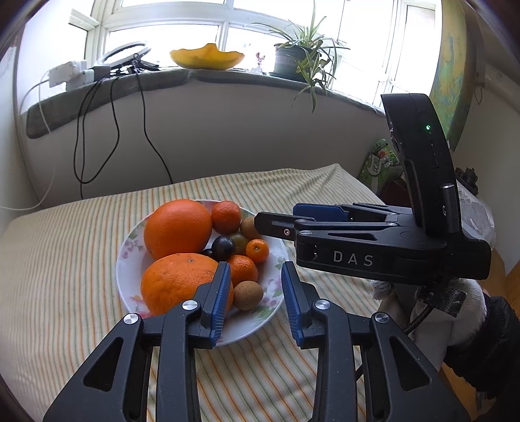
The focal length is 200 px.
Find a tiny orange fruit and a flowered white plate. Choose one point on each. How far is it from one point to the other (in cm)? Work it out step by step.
Tiny orange fruit: pixel (257, 249), depth ~ 19.5 cm
Flowered white plate: pixel (134, 258), depth ~ 18.0 cm
Gap in the image plane ~ 13.1 cm
Depth gap = 19.5 - 18.0 = 1.5 cm
Total distance = sqrt(gap in the image plane**2 + depth gap**2) = sqrt(13.1**2 + 1.5**2) = 13.2 cm
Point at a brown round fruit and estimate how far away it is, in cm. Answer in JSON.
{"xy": [248, 229], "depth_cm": 21.8}
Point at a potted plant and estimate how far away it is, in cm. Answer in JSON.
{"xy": [305, 59], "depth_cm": 35.6}
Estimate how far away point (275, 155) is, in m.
0.557
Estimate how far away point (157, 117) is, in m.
0.353
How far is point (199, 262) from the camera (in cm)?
14.7
